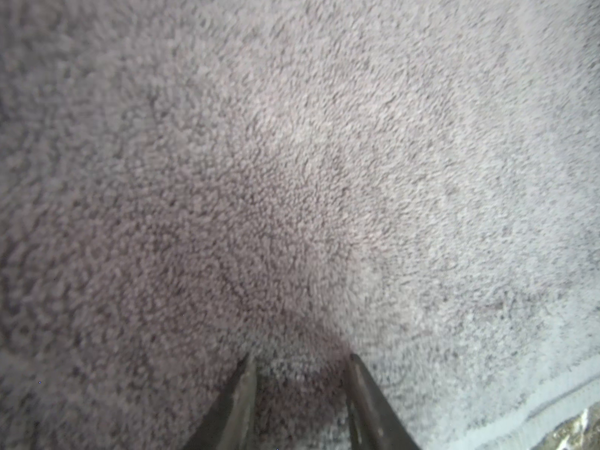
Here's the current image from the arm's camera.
Query: In this picture, how far from the camera is point 224,405?
Result: 0.069 m
Query: What distance separates point 521,27 from the camera?
Result: 0.123 m
Query: For this image, determine the depth of point 346,295.
Result: 0.095 m
Query: If you stretched a string from point 521,27 straight to point 5,402, how long would it be?
Result: 0.237 m
Query: At what distance from the camera does point 5,402 appear?
Result: 0.066 m
Query: Work out how far point 522,209 is from the camera's viewpoint.
Result: 0.129 m
Query: Depth reading at point 465,52?
Result: 0.114 m
